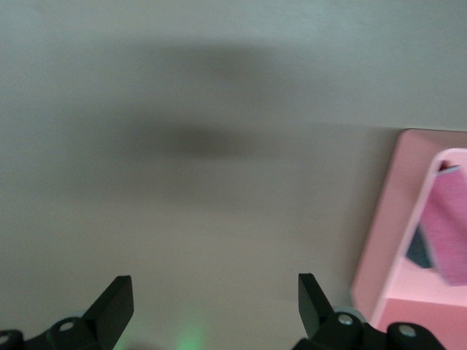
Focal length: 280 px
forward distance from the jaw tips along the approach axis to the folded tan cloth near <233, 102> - Folded tan cloth not visible
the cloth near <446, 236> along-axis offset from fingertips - 0.198 meters
